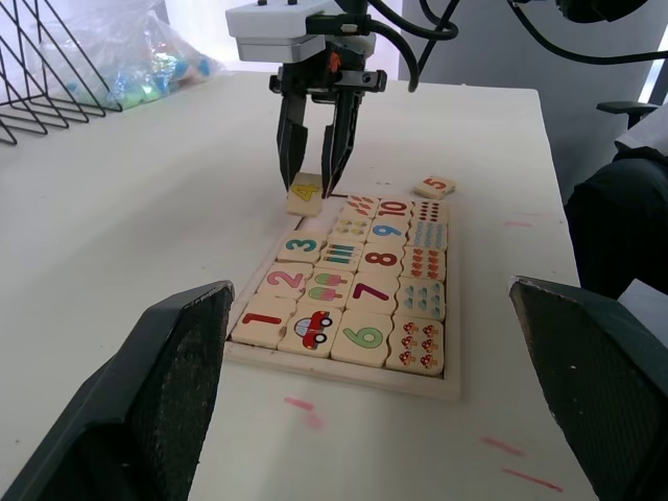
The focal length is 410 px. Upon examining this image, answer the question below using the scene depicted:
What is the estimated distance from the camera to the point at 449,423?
7.19 inches

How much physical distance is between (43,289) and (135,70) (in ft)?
1.602

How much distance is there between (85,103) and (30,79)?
107 millimetres

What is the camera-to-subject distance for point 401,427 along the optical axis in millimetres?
181

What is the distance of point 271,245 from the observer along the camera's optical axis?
0.984 feet

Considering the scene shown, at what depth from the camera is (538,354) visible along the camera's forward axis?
90 mm

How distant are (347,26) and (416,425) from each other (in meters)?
0.215

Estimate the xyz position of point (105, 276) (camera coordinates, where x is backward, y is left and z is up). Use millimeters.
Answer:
(-271, 152, -18)

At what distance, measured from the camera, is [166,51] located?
678 mm

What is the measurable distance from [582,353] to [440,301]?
0.173 meters

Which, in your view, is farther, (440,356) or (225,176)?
(225,176)

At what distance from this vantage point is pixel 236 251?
0.296m

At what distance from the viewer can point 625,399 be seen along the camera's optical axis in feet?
0.208

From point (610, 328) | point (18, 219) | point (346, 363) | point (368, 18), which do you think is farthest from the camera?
point (18, 219)

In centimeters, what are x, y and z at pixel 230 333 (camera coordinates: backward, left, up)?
(-22.6, 5.8, -4.6)

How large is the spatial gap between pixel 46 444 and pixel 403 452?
148mm

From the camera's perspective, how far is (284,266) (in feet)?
0.899

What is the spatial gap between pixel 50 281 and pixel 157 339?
256mm

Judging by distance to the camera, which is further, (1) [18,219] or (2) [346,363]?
(1) [18,219]

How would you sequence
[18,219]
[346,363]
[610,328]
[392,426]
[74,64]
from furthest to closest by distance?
[74,64] > [18,219] > [346,363] > [392,426] > [610,328]

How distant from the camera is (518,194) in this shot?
0.371 meters

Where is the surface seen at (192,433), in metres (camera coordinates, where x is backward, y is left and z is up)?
(-0.074, 0.026, -0.033)
